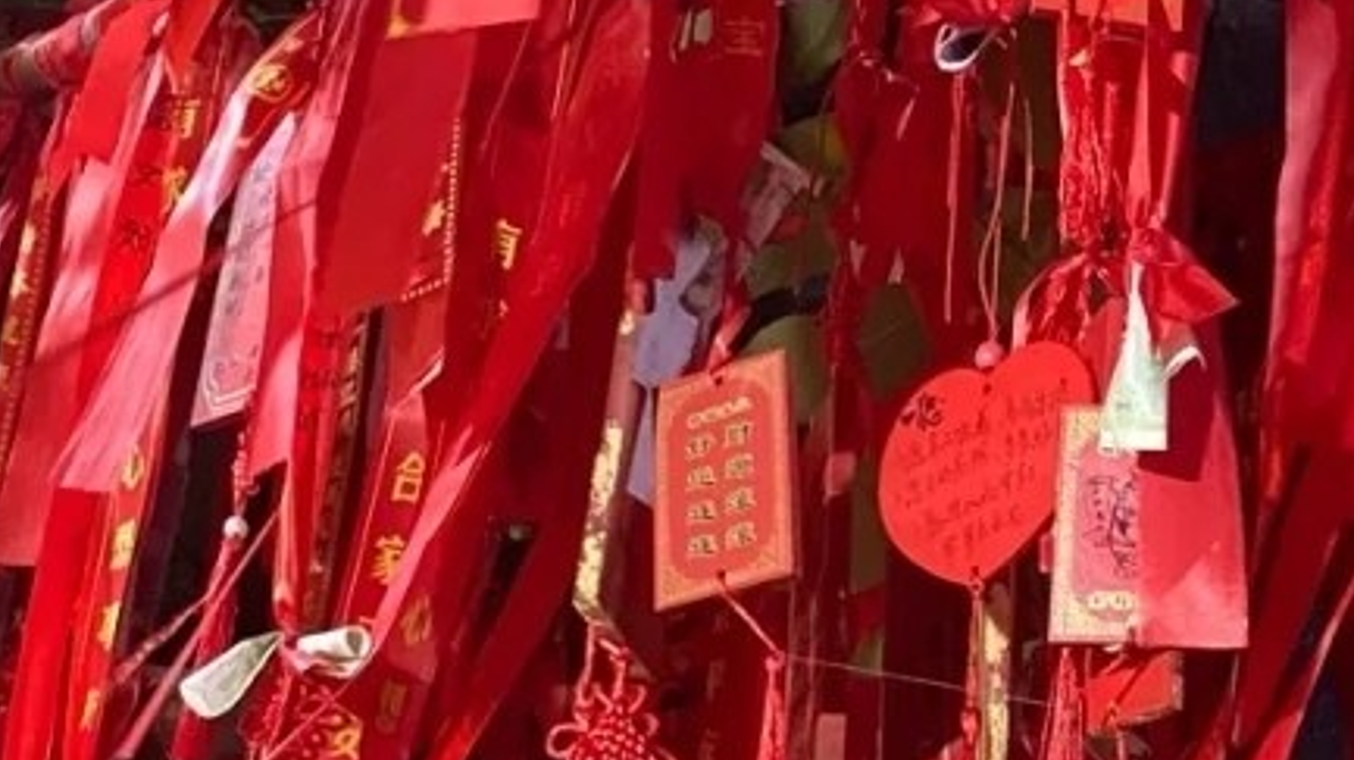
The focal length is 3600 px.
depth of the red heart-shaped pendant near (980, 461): 1.4 metres
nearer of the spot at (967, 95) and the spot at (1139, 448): the spot at (1139, 448)
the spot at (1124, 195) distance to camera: 1.4 metres
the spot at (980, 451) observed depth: 1.4 metres
